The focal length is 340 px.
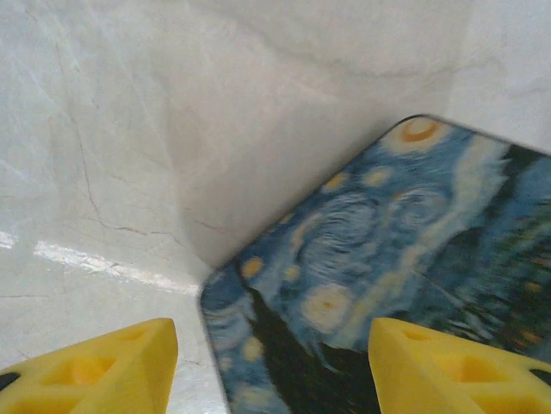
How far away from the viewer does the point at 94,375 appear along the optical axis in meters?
0.072

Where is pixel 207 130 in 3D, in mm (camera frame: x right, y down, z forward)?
(-33, -41, 179)

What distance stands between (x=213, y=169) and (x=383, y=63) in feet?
0.396

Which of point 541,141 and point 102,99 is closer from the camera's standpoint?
point 102,99

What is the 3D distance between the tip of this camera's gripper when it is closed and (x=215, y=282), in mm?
119

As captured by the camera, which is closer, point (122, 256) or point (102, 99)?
point (102, 99)

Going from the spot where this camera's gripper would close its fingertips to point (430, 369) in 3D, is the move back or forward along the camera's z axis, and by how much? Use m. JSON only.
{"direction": "back", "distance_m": 0.029}

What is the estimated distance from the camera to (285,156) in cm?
20.2

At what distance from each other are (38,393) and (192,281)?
15.3cm

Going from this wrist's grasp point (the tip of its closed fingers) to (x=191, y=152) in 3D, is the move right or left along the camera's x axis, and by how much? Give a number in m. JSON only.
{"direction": "left", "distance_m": 0.043}

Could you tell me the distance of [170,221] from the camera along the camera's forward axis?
0.190 meters

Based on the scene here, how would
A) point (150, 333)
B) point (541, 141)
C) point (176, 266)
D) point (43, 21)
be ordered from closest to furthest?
point (150, 333), point (43, 21), point (176, 266), point (541, 141)

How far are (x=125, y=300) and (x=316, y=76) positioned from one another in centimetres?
17.0

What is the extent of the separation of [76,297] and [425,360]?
184 millimetres

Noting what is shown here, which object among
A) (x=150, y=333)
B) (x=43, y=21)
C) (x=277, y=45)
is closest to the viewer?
(x=150, y=333)

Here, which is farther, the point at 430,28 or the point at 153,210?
the point at 430,28

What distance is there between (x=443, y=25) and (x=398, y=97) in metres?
0.051

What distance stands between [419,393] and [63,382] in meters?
0.071

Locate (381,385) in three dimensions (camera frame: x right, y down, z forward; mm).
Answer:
(28, 45, 85)

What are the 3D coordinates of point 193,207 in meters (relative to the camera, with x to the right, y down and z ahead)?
(-0.044, 0.000, 0.192)

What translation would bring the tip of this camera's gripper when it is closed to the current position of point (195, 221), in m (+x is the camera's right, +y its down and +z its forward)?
(-0.044, -0.028, 0.103)

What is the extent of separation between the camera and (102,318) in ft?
0.644

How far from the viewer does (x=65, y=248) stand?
0.174 metres

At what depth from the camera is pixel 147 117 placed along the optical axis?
166 millimetres

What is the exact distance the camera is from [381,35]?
19.6cm

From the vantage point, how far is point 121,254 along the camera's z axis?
0.612ft

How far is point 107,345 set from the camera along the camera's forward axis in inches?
2.91
